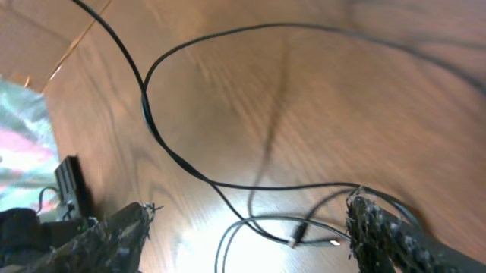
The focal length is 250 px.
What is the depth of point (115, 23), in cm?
68.8
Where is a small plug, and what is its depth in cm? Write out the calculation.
Position in the image: (299, 231)
Edges: (291, 247), (304, 223)
Apparent span = sqrt((304 - 291)^2 + (247 - 223)^2) = 27 px
Real span: about 3.7 cm
Distance from the camera = focal length * real span / apparent span = 250 * 3.7 / 27 = 34.3 cm
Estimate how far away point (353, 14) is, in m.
0.368
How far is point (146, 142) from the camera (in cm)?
51.4
